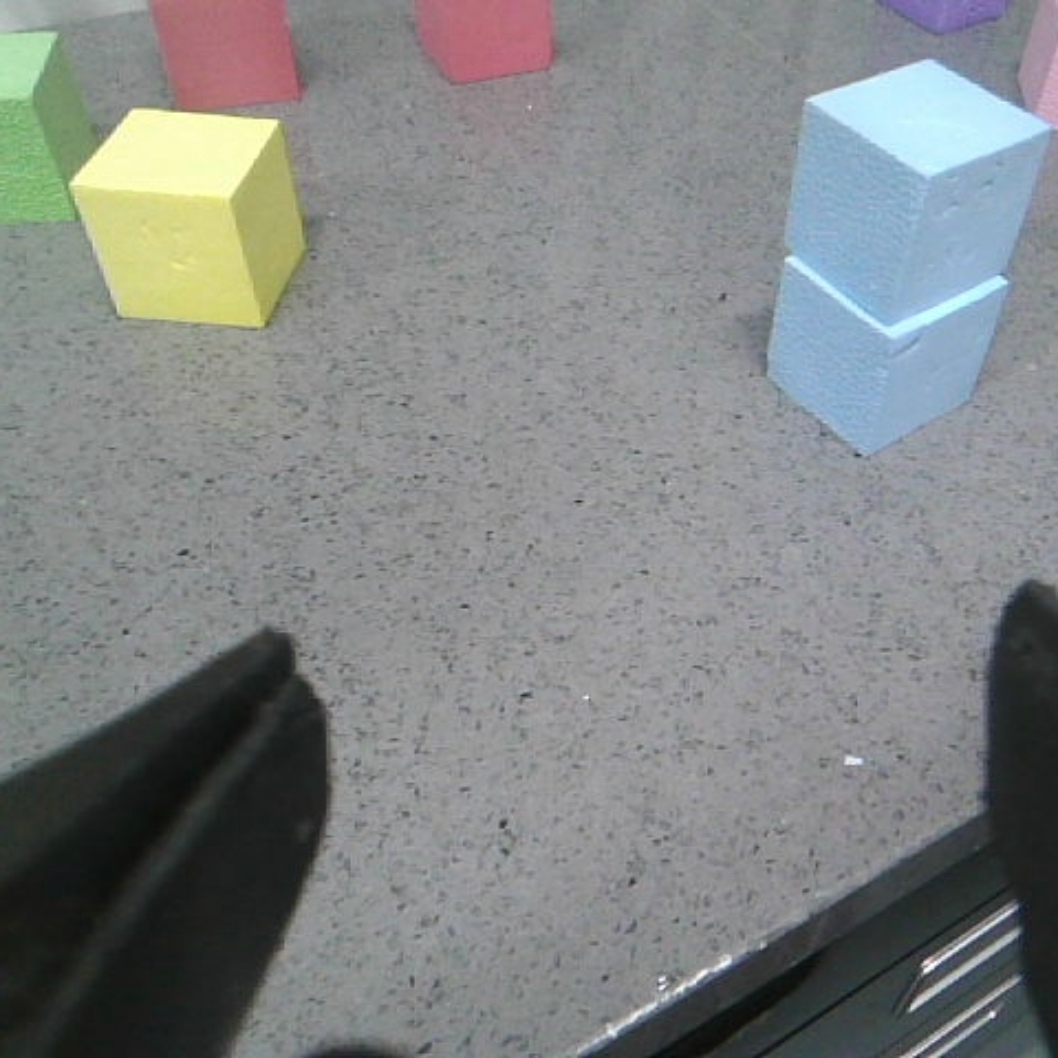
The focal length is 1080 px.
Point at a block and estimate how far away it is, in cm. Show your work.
Position in the image: (186, 197)
Opposite edges: (80, 208), (300, 225)
Size in the image = sqrt((300 - 80)^2 + (225 - 208)^2) = 221 px
Real size ≈ 8.5 cm
Depth = focal length * real size / size in the image = 1080 * 8.5 / 221 = 41.5 cm
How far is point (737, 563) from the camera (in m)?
0.375
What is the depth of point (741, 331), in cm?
46.4
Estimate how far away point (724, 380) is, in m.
0.440
